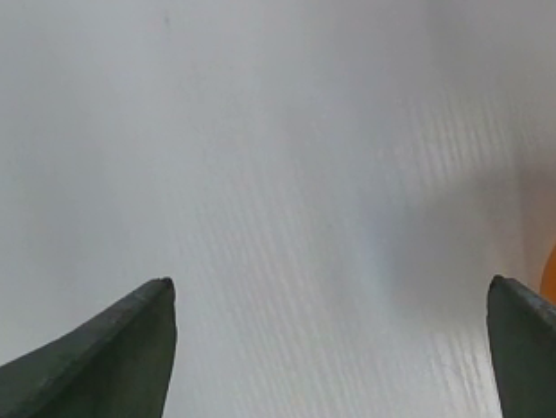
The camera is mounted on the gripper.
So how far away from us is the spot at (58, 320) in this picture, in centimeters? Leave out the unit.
30.1
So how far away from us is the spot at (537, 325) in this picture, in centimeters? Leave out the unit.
11.3
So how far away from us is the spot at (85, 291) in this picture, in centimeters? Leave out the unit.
30.2
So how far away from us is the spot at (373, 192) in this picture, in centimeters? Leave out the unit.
32.0
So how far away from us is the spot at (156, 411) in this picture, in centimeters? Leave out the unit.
13.6
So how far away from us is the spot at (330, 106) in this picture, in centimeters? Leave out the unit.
31.5
